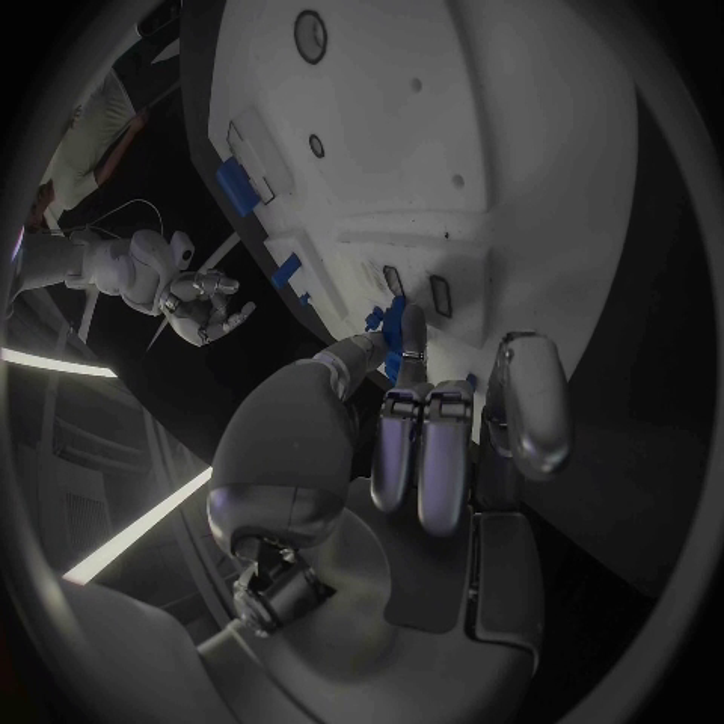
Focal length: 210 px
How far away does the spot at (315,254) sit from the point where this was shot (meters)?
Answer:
0.206 meters
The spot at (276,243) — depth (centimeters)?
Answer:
23.8 centimeters
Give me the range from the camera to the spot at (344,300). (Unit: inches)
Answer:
9.6 inches
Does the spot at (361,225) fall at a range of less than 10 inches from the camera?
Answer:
yes
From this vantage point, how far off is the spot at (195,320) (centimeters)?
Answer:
27.4 centimeters
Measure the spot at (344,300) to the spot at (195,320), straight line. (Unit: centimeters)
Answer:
26.6 centimeters
